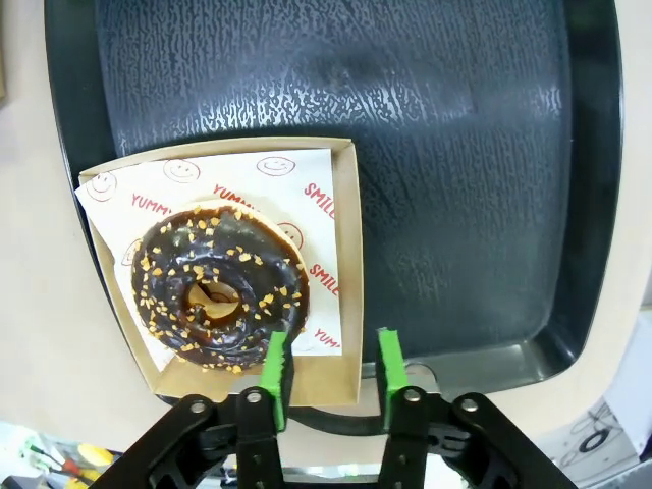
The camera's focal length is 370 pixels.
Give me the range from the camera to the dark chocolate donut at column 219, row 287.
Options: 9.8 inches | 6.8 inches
6.8 inches

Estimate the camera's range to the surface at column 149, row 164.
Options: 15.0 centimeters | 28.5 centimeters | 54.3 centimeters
15.0 centimeters

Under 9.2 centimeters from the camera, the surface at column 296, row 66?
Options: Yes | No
No

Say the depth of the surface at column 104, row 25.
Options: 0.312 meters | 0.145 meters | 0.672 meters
0.145 meters

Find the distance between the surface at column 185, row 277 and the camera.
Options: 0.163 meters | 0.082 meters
0.163 meters

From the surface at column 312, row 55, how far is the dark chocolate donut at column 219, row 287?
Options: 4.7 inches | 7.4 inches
4.7 inches

